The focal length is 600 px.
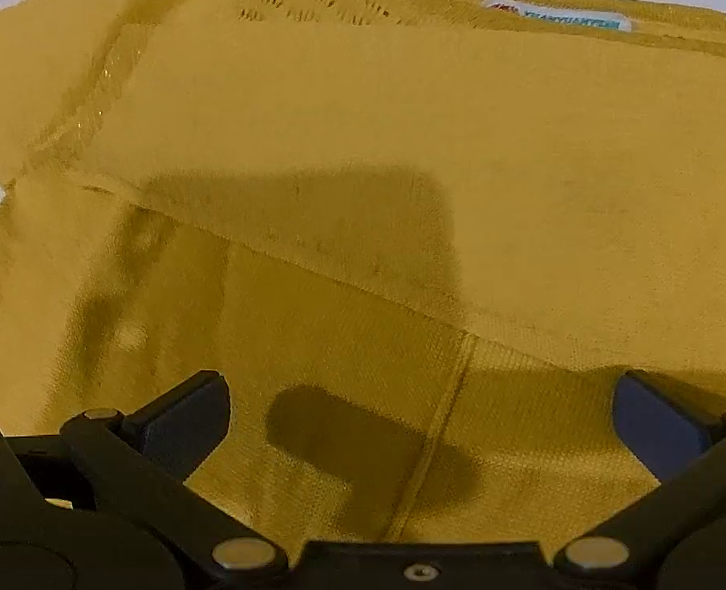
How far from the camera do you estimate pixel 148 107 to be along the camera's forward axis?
0.207 metres

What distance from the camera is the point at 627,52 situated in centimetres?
16.9

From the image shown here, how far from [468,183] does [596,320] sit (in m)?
0.053

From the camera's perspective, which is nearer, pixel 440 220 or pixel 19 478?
pixel 19 478

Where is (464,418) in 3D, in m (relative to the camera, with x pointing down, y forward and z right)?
(0.029, 0.139, 0.024)

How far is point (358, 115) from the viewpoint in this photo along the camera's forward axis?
0.183 meters

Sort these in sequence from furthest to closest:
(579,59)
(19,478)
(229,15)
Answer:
1. (229,15)
2. (579,59)
3. (19,478)

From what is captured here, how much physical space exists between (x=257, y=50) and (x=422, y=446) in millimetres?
153

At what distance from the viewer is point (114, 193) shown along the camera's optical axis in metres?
0.193

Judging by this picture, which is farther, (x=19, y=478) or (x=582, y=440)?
(x=582, y=440)

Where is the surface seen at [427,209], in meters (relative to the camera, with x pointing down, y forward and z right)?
(-0.024, 0.164, 0.018)

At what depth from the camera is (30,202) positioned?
0.200 meters

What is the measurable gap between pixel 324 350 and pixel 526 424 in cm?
5.4

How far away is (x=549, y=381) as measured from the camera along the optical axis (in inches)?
5.35

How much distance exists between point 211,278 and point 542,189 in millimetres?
97

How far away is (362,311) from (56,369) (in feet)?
0.323

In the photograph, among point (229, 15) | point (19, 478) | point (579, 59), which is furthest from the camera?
point (229, 15)

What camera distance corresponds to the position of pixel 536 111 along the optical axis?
16.8 cm

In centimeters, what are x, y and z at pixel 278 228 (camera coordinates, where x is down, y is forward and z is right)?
(-1.9, 17.2, -2.5)

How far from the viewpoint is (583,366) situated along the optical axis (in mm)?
135

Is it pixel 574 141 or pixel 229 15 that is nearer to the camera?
pixel 574 141

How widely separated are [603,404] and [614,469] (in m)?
0.016

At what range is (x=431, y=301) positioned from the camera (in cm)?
15.2
